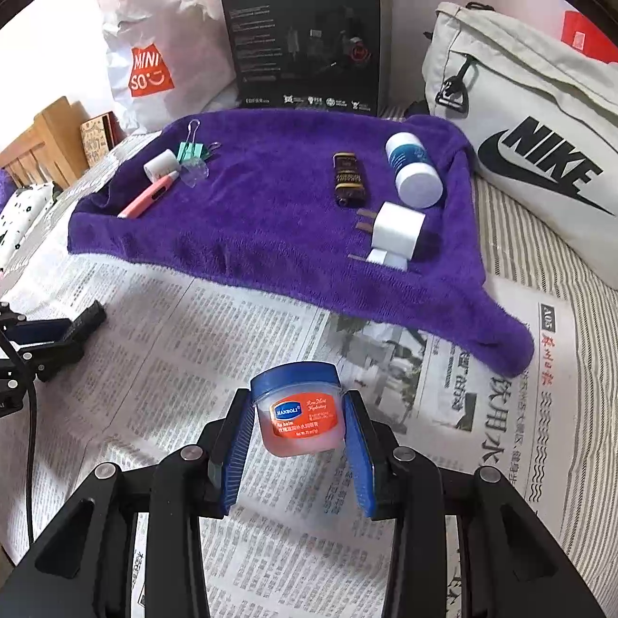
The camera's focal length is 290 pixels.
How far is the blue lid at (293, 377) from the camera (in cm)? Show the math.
Actual size: about 3.5 cm
Endpoints: (250, 385), (336, 371)
Size in pixels = sqrt((336 - 250)^2 + (385 - 371)^2) = 87 px
Distance = focal length * actual size / size in pixels = 290 * 3.5 / 87 = 11.7 cm
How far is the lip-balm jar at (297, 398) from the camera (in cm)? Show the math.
Actual size: about 3.6 cm
Endpoints: (290, 363), (308, 453)
Size in pixels = sqrt((308 - 290)^2 + (453 - 363)^2) = 92 px
Distance = focal length * actual size / size in pixels = 290 * 3.6 / 92 = 11.3 cm
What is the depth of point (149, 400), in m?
0.153
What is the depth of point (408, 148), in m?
0.198
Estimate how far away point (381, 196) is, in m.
0.216
